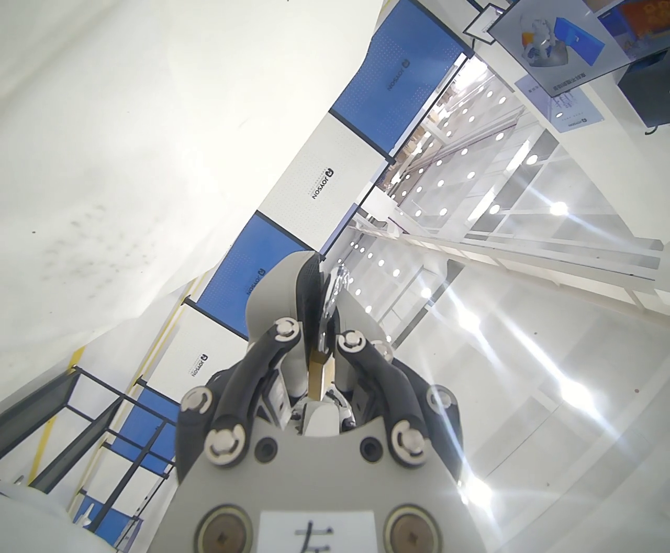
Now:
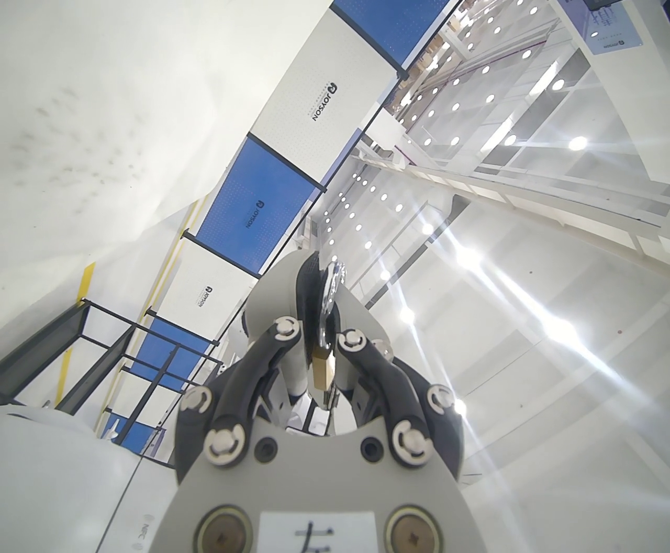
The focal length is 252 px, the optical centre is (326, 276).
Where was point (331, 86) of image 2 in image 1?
[328, 170]
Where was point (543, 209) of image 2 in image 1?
[536, 270]
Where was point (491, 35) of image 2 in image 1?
[466, 123]
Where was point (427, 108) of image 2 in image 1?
[415, 185]
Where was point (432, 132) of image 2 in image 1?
[421, 205]
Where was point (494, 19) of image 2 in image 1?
[468, 110]
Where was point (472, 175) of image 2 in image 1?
[463, 241]
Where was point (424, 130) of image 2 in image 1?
[414, 203]
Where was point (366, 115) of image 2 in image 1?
[360, 193]
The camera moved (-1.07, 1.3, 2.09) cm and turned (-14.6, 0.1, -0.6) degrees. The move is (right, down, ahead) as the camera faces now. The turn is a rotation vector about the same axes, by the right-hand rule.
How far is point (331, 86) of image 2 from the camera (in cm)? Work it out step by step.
Match in image 1: (328, 170)
Lens distortion: small
Without the rotation = (328, 170) rotated by (14.6, -0.1, 0.6) degrees = (330, 83)
Shift in y = 83 - 86 = -3 px, too small to triangulate
Estimated depth ≈ 247.3 cm
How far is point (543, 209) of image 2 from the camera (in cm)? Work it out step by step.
Match in image 1: (536, 270)
Lens distortion: too large to triangulate
Estimated depth ≈ 579.2 cm
